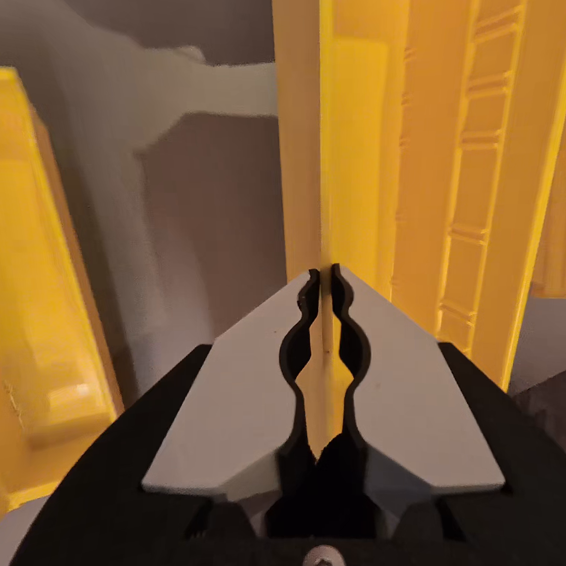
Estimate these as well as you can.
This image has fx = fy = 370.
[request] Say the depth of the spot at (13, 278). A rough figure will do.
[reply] It's roughly 33 cm from the lens.
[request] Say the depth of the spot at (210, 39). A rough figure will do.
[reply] It's roughly 33 cm from the lens.
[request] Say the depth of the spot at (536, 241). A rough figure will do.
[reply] It's roughly 15 cm from the lens.
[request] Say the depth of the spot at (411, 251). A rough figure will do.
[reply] It's roughly 23 cm from the lens.
